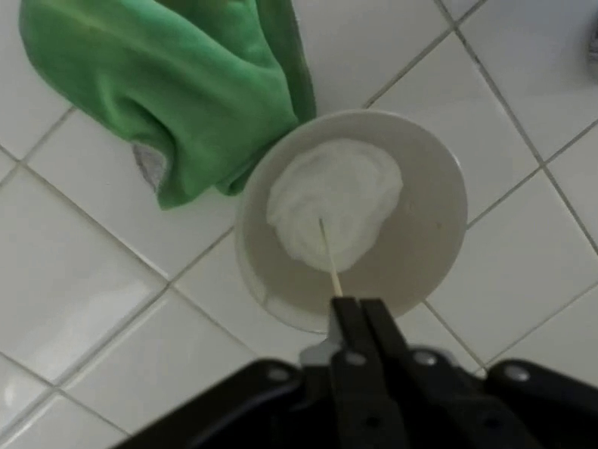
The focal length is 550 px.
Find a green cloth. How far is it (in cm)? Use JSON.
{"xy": [183, 70], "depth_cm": 26.5}
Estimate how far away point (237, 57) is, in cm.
27.1
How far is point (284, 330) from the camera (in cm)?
38.8
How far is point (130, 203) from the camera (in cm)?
32.8
